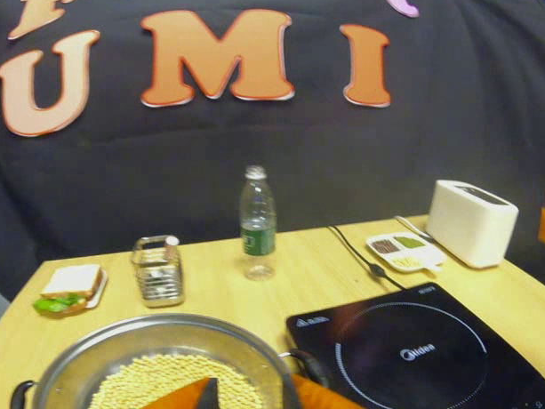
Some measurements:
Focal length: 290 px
Q1. At what distance from the camera does the sandwich at [70, 284] appear?
a: 0.719 m
b: 1.344 m
c: 0.385 m
d: 2.511 m
A1. c

Q2. delta depth the point at [427, 145] vs the wooden counter at [301, 274]?
a: 0.513 m
b: 0.316 m
c: 0.195 m
d: 0.831 m
A2. c

Q3. The point at [171, 260] is how far from the camera?
a: 0.411 m
b: 0.262 m
A3. a

